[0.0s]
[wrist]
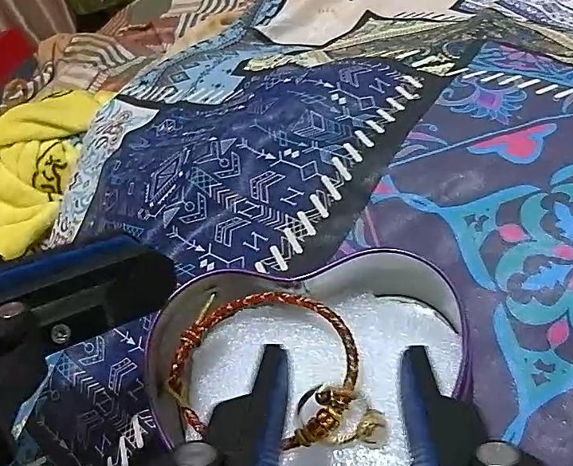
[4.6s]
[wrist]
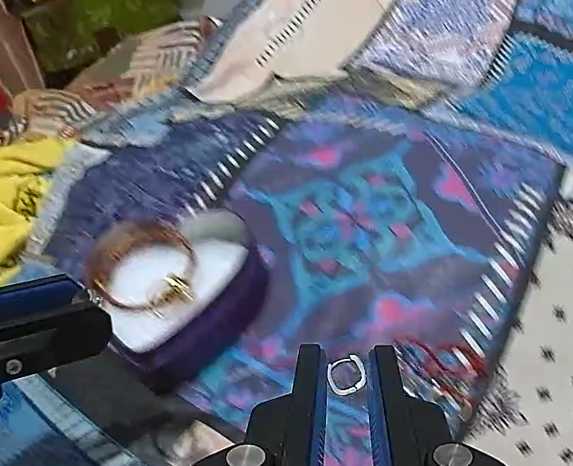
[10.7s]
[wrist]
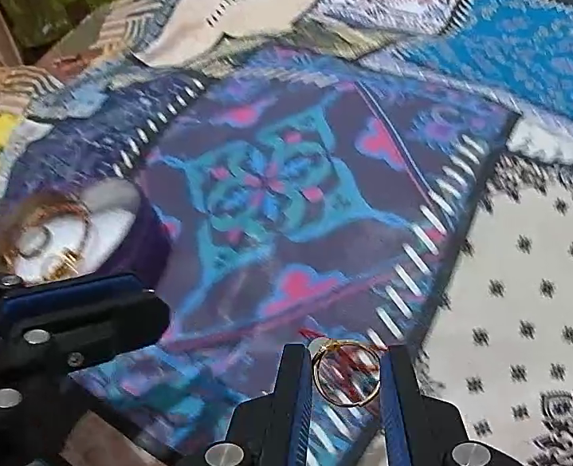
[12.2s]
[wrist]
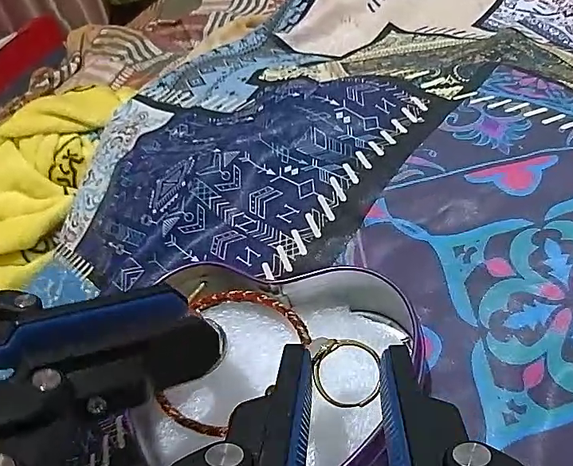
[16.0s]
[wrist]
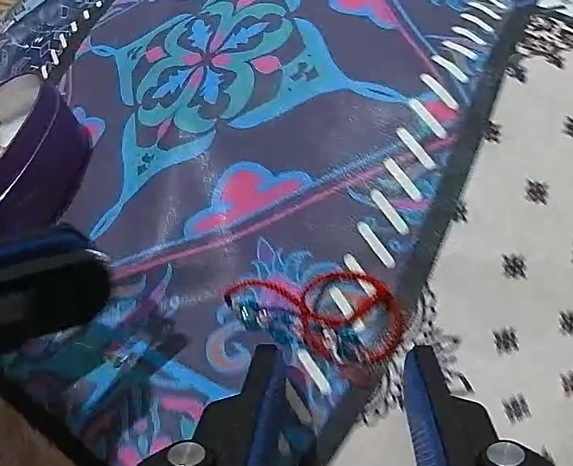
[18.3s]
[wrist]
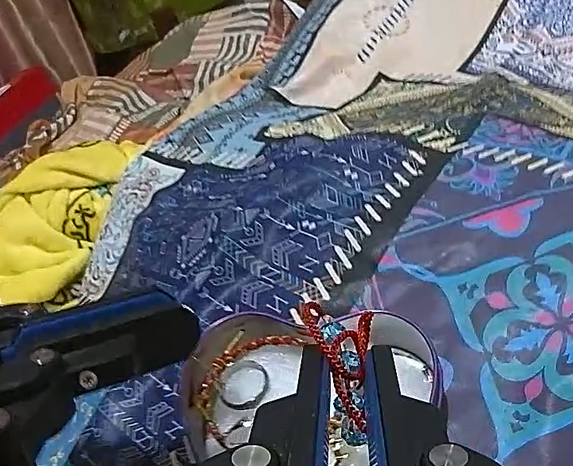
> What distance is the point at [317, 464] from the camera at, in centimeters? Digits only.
7.7
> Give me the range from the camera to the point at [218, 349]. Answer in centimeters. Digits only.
20.4
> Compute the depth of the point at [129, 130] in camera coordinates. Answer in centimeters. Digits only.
79.4
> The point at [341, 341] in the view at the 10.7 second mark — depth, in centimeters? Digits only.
20.6
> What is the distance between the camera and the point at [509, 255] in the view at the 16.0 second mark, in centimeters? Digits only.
12.4
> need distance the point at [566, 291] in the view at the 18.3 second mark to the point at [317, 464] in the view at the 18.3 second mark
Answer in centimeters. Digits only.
16.4
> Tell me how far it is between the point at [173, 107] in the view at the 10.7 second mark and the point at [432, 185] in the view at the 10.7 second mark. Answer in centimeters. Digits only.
19.5
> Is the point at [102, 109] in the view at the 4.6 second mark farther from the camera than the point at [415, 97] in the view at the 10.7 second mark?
Yes.
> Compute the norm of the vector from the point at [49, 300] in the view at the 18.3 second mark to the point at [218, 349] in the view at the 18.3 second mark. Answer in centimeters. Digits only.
30.3
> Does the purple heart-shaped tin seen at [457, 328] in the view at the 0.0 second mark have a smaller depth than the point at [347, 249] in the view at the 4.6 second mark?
Yes.
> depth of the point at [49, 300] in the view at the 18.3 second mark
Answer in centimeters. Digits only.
43.2
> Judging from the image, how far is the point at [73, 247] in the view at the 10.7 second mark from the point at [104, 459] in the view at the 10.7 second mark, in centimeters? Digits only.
10.8
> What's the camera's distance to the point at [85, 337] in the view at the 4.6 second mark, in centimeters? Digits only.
15.0
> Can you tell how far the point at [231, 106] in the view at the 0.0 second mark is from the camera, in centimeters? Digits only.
29.6
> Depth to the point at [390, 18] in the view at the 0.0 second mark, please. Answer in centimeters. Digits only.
43.1
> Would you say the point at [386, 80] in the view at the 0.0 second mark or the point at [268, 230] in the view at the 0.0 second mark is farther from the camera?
point at [386, 80] in the view at the 0.0 second mark
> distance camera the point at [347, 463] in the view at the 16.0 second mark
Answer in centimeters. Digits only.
11.0
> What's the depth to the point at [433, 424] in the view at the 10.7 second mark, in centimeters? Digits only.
8.6
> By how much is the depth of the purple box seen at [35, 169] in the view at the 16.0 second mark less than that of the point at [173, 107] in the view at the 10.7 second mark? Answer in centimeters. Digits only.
17.5
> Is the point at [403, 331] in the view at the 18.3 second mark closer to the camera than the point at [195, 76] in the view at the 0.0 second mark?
Yes.
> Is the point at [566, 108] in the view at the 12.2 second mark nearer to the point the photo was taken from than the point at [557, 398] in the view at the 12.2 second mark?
No.
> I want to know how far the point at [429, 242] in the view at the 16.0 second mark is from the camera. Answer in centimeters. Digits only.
13.2
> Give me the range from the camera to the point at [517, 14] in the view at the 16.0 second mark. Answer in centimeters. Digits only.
15.3
